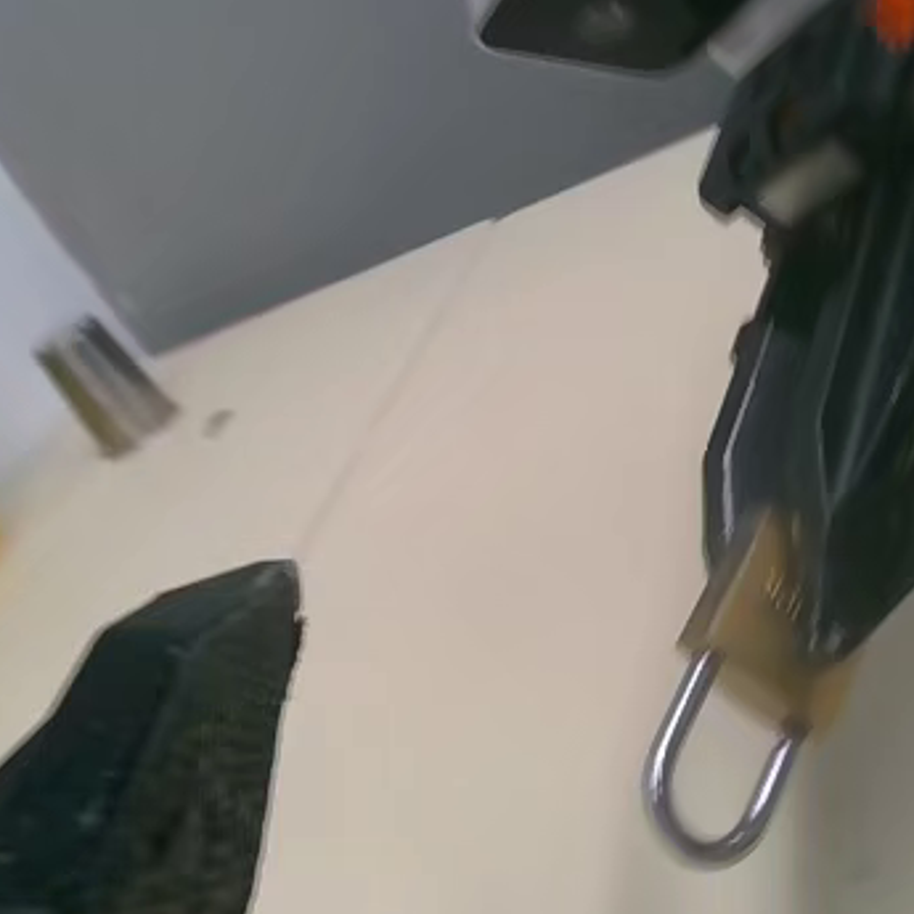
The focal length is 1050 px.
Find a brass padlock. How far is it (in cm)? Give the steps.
Position in the image: (740, 637)
Opposite edges: (690, 666), (822, 732)
Size in pixels = √((822 - 690)² + (732 - 666)²) = 148 px
Physical size ≈ 1.8 cm
Distance = focal length · physical size / size in pixels = 1050 · 1.8 / 148 = 12.8 cm
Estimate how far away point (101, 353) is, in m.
0.606
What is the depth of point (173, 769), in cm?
6.9
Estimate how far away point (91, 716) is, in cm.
6.9
